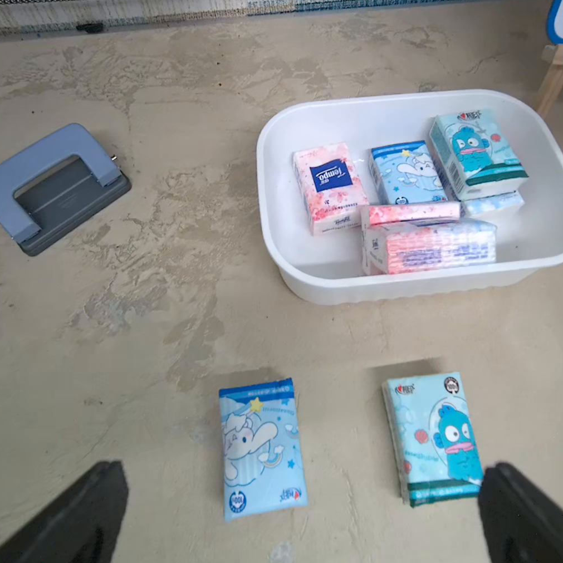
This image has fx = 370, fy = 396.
Real-world size, the tissue pack near x=258, y=409 vs the grey-blue plastic hole punch near x=42, y=212: the larger one is the grey-blue plastic hole punch.
In order to be centred horizontally, the white storage box near x=543, y=235 would have to be shifted to the left.
The tissue pack near x=258, y=409 is placed, relative to the grey-blue plastic hole punch near x=42, y=212, to the right in this shot.
Vertical direction of the tissue pack near x=258, y=409 from the white storage box near x=543, y=235 in the frame: down
the on-screen vertical direction for getting the tissue pack near x=258, y=409 to the grey-blue plastic hole punch near x=42, y=212 is up
